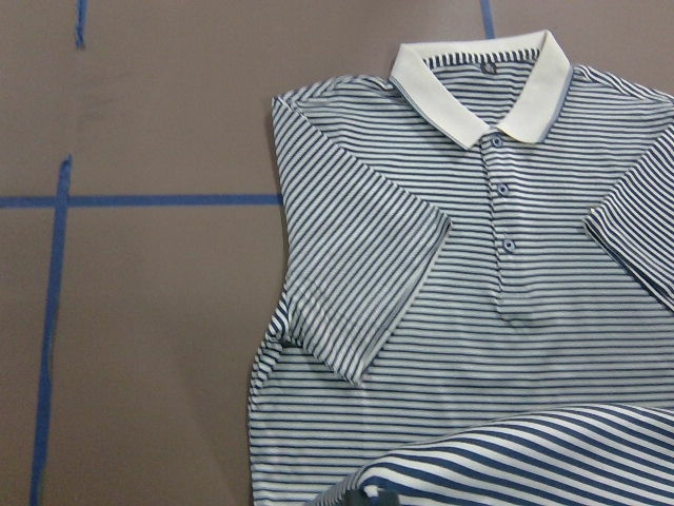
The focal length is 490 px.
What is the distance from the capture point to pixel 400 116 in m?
0.460

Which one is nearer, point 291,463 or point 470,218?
point 291,463

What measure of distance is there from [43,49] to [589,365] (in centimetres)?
55.8

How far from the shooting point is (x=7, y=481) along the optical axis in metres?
0.350

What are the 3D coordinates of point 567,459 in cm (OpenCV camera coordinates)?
(10.9, 9.7, 23.3)

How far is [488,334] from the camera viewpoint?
16.22 inches

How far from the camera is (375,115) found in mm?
458

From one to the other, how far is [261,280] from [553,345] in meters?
0.251

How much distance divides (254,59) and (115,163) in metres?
0.160

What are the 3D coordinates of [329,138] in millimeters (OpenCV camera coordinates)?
(-8, -106, 441)

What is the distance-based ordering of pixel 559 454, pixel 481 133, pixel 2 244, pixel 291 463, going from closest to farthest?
pixel 559 454
pixel 291 463
pixel 2 244
pixel 481 133

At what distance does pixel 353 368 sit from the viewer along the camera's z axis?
390 millimetres

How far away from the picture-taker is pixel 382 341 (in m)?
0.402

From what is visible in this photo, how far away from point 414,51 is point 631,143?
23.2 centimetres

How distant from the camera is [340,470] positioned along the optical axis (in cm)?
37.2

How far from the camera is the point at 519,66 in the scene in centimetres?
48.6

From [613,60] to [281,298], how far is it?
1.383ft

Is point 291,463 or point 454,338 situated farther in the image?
point 454,338

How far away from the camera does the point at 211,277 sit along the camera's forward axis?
405mm

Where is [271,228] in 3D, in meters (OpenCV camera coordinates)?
(-0.057, -0.024, 0.421)

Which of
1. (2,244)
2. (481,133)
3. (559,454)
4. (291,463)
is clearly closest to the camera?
(559,454)

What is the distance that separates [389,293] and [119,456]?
0.794ft

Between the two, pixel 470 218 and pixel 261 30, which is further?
pixel 261 30
